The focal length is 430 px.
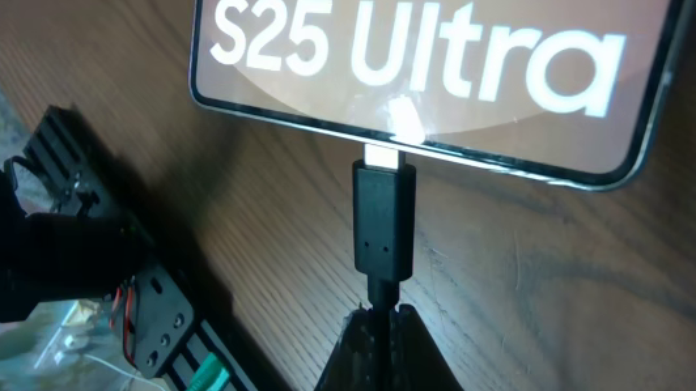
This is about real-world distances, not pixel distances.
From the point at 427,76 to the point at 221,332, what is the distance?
283 millimetres

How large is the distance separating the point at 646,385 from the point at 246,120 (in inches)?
12.04

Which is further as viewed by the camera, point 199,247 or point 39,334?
point 39,334

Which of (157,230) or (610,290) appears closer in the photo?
(610,290)

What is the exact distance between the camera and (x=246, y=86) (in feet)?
0.266

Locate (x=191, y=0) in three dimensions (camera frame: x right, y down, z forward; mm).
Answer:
(-142, -178, 390)

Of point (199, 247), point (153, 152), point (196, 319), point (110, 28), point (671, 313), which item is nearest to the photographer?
point (671, 313)

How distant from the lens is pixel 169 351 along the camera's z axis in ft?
1.006

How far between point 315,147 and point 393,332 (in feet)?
0.765

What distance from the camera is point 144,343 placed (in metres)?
0.318

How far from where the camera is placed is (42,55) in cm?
49.5

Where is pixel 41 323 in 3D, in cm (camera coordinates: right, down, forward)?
(-77.8, 32.6, 111.8)

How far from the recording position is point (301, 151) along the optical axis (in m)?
0.311

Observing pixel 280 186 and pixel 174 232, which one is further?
pixel 174 232

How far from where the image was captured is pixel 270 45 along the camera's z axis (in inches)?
3.08

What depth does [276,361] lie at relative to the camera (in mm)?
297

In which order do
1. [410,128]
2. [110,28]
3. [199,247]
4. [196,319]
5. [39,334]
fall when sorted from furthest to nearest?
1. [39,334]
2. [110,28]
3. [199,247]
4. [196,319]
5. [410,128]

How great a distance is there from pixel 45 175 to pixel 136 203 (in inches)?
4.46

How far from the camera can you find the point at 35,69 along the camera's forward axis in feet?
1.635

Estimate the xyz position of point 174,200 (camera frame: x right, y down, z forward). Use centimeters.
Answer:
(-14.5, 0.4, 36.4)

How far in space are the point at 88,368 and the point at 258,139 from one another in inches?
53.49

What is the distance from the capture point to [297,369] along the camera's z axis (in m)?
0.288

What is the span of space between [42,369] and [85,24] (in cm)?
114.8
